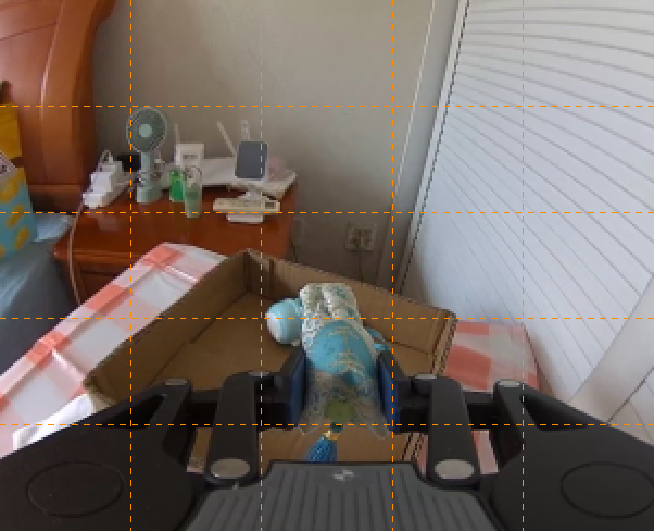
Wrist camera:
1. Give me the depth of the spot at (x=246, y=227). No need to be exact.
29 inches.
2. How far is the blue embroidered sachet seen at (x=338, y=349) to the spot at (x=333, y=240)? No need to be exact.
38 inches.
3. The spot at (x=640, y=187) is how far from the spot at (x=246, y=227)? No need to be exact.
25 inches.
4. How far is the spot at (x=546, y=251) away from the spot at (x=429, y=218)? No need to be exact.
19 inches.
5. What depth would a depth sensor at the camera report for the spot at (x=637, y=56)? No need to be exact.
10 inches.
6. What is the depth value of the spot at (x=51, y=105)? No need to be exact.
25 inches.
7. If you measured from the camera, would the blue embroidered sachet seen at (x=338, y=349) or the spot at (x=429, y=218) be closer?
The blue embroidered sachet seen at (x=338, y=349).
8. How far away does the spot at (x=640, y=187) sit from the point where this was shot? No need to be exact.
11 inches.
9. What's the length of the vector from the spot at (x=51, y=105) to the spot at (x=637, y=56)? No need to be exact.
41 inches.
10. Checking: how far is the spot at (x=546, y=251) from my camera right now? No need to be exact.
17 inches.
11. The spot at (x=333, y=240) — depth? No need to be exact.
43 inches.
